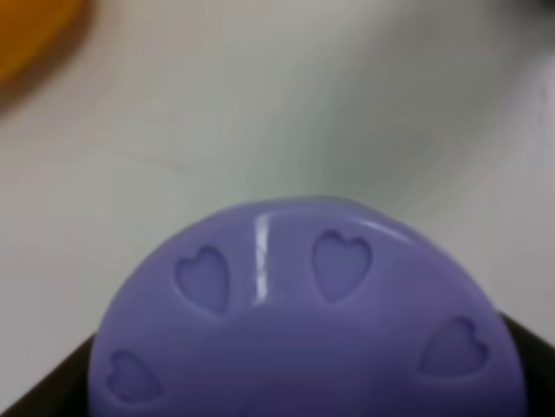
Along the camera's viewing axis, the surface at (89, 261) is 21.2 centimeters out.
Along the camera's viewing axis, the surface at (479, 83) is 17.0 centimeters out.
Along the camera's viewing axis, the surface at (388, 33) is 17.7 centimeters out.
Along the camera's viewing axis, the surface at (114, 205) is 20.9 centimeters out.
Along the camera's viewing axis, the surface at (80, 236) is 21.3 centimeters out.
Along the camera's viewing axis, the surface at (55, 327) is 21.7 centimeters out.
